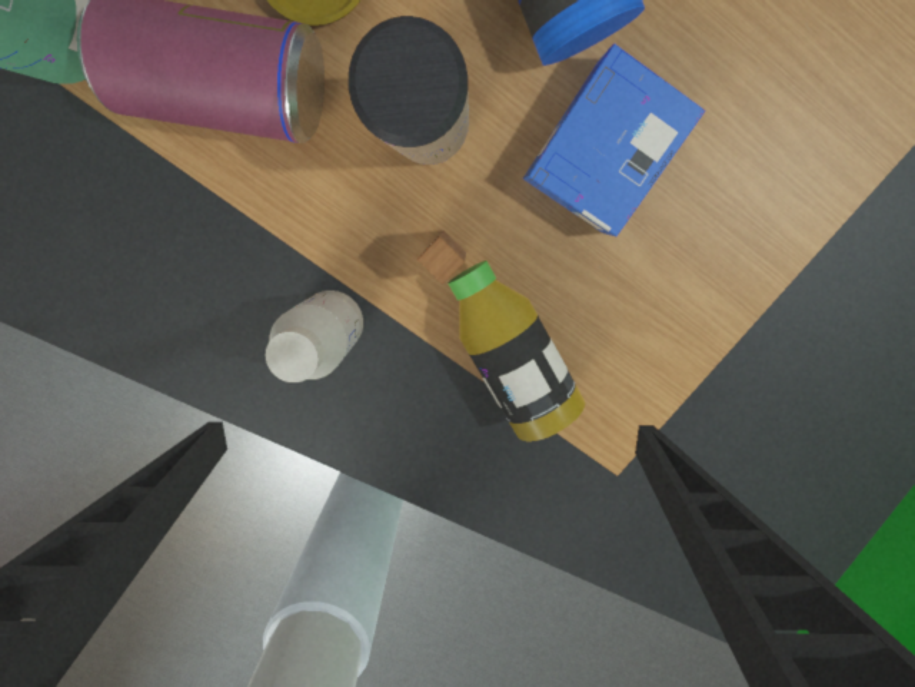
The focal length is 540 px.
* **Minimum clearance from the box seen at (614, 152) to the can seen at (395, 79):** 4.6 centimetres
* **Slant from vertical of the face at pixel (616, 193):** 90 deg
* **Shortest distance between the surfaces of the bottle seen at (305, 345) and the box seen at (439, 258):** 6.4 centimetres
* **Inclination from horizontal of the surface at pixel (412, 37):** 0 deg
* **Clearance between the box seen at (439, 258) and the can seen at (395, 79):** 4.4 centimetres
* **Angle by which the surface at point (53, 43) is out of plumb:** 0 deg
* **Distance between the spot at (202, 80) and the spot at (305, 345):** 15.6 centimetres
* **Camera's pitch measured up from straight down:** 15 deg
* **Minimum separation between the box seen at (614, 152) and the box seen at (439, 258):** 6.2 centimetres
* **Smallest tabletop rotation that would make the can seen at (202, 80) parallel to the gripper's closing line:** 9 deg
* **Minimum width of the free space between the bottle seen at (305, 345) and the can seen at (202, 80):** 9.8 centimetres
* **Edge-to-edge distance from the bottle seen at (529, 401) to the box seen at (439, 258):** 0.4 centimetres
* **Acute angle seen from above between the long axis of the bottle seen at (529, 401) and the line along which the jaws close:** 60 deg
